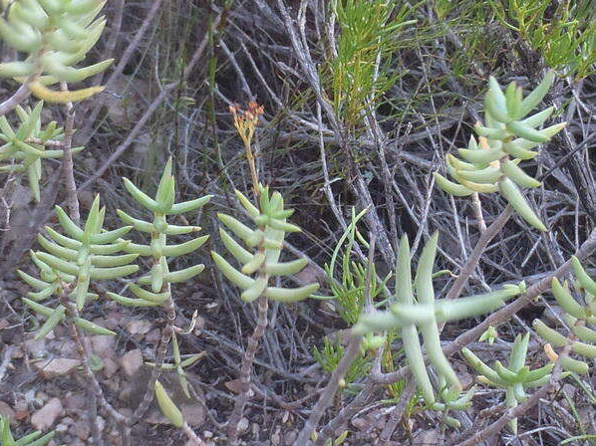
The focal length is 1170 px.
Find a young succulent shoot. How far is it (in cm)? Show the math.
Location: (428, 319)
Opposite edges: (428, 241), (434, 406)
Size in the image = √((434 - 428)² + (406 - 241)²) = 165 px
Real size ≈ 8.3 cm
Distance from the camera = focal length · real size / size in the image = 1170 · 8.3 / 165 = 58.9 cm
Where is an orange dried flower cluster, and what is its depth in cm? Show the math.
Location: (248, 131)
Opposite edges: (248, 102), (256, 193)
Size in the image = √((256 - 248)² + (193 - 102)²) = 91 px
Real size ≈ 5.8 cm
Distance from the camera = focal length · real size / size in the image = 1170 · 5.8 / 91 = 74.6 cm
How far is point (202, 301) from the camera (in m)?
1.12
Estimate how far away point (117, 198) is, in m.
1.13
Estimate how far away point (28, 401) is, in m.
1.04
